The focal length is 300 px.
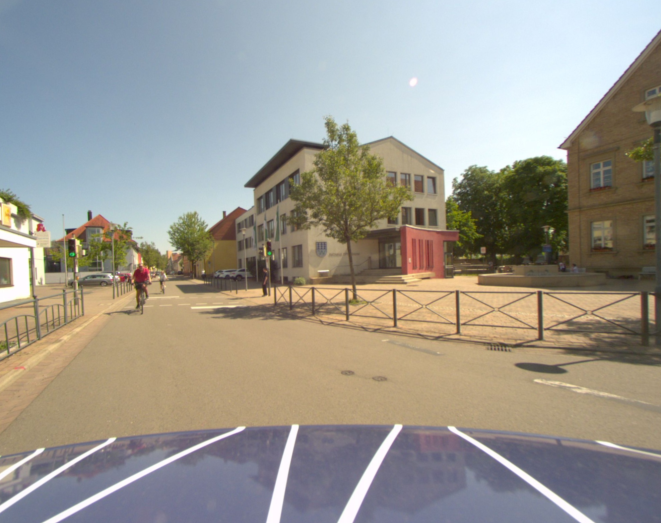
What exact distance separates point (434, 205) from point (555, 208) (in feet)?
47.6

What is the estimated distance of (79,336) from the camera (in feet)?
23.9

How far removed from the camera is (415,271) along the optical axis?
1030 inches

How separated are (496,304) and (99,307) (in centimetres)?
1690

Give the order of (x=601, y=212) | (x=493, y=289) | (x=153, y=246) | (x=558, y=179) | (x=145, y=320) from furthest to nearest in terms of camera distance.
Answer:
(x=153, y=246) > (x=558, y=179) > (x=601, y=212) > (x=493, y=289) > (x=145, y=320)

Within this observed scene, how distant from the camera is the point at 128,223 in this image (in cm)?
2991

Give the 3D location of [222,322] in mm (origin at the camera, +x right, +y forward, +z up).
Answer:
(-3561, 9506, -1985)

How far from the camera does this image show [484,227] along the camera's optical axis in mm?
42576

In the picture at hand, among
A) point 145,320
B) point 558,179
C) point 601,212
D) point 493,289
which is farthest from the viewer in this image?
point 558,179

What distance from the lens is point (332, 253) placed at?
86.2 feet

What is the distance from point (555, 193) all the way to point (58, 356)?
44.1 metres

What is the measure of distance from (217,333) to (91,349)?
2.82 meters

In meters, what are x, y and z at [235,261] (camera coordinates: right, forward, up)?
(-18.52, 56.20, -0.06)

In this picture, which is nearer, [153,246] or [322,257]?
[322,257]

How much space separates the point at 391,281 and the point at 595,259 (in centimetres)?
1404

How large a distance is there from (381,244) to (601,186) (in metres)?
15.3

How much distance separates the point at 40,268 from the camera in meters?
37.1

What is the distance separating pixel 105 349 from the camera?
6042 mm

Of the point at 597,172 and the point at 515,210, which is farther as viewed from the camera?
the point at 515,210

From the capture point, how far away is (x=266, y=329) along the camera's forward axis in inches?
342

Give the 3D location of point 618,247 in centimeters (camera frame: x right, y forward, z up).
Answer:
(1876, 2266, 85)

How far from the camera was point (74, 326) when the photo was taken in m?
8.20
